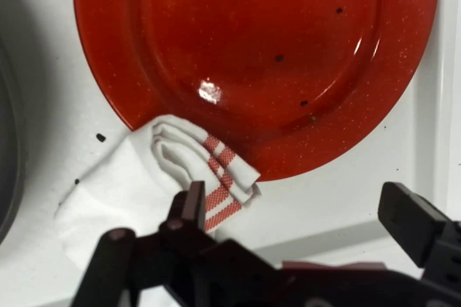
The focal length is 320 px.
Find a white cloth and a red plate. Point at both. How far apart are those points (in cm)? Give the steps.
White cloth: pixel (168, 155), depth ≈ 24.4 cm
Red plate: pixel (285, 73), depth ≈ 25.9 cm
Offset in the image plane ≈ 11.4 cm
Depth offset = 25.9 − 24.4 = 1.5 cm
Distance = √(offset in the image plane² + depth offset²) = √(11.4² + 1.5²) = 11.5 cm
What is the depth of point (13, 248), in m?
0.288
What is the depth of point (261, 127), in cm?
27.4
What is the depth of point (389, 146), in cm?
30.6
